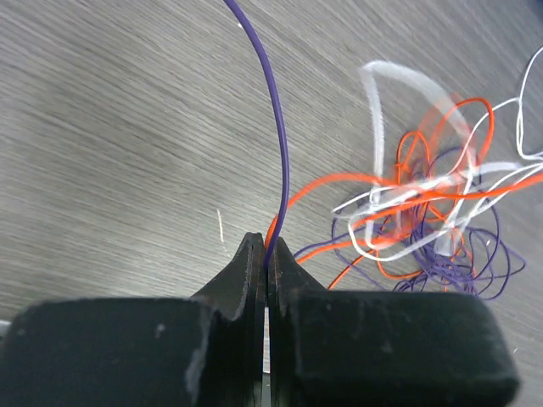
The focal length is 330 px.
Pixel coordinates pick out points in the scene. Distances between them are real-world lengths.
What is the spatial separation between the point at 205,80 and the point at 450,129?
0.20 metres

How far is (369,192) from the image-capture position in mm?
263

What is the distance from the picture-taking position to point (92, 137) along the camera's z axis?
0.18 metres

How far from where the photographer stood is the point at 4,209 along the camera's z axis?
0.18 m

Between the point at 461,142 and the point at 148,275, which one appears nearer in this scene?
the point at 148,275

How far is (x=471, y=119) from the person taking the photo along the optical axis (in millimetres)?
282

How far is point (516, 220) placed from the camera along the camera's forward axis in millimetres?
343

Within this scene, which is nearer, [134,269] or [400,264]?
[134,269]

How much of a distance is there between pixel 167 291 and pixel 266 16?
18.6 centimetres

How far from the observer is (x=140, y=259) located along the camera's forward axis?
211 millimetres

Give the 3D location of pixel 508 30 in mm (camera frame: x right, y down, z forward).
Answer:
(194, -143, 271)

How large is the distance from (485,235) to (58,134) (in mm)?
370

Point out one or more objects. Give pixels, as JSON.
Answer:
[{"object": "purple cable", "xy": [280, 127]}]

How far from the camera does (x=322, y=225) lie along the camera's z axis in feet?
0.84

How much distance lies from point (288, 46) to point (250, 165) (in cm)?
7.9

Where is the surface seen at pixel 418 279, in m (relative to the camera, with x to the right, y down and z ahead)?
(0.138, 0.070, 0.312)

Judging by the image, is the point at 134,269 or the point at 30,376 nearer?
the point at 30,376

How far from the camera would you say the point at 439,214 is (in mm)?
299
